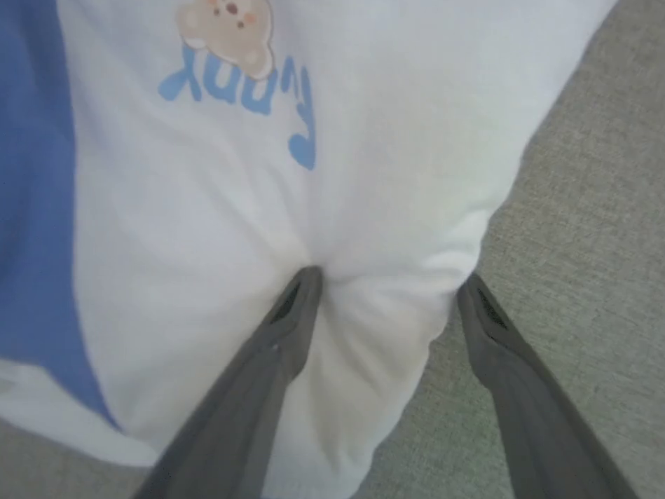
Prompt: How far does the camera sit from the point at 611,162?
A. 5.1 centimetres
B. 8.4 centimetres
C. 13.8 centimetres
D. 3.1 centimetres
Response: B.

Prompt: Checking: how far is the point at 613,92 from the point at 614,173?
A. 2.2 centimetres
B. 3.5 centimetres
Response: A.

Prompt: From where this photo was taken, how far away is the point at 614,173?
A. 3.9 centimetres
B. 40.1 centimetres
C. 8.4 centimetres
D. 18.4 centimetres
Response: C.

Prompt: Can you estimate how far the point at 607,125 is from the point at 611,162?
Response: 1.0 centimetres

